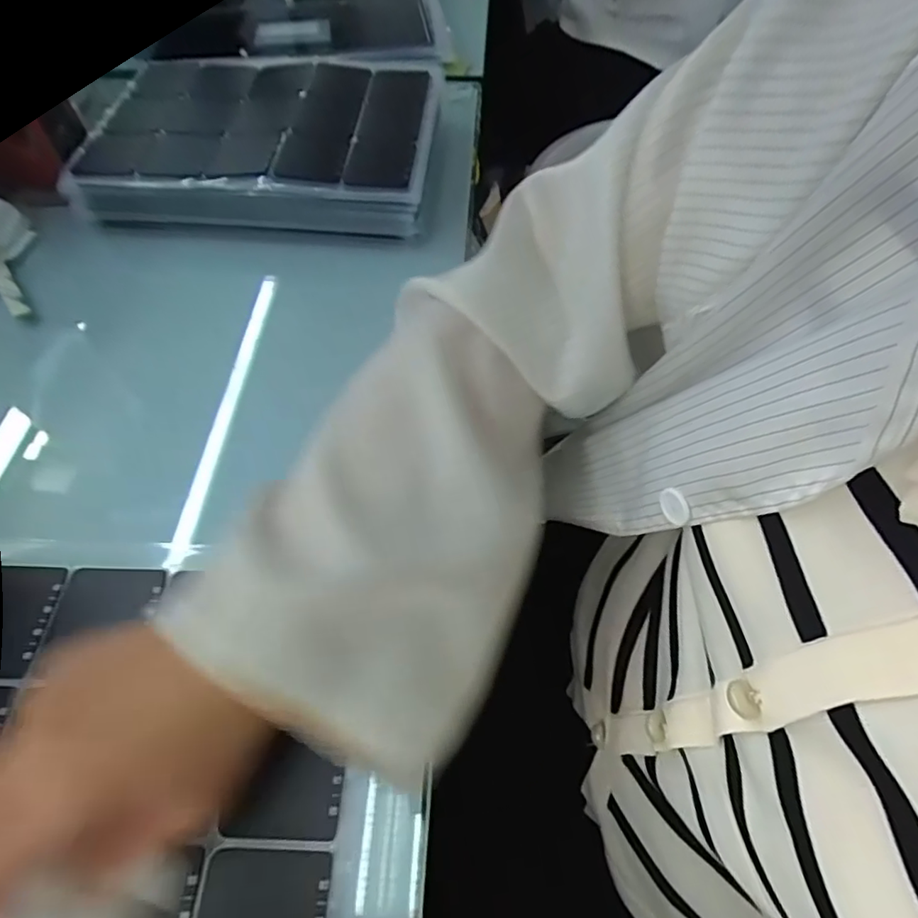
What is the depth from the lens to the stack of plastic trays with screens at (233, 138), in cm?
48.3
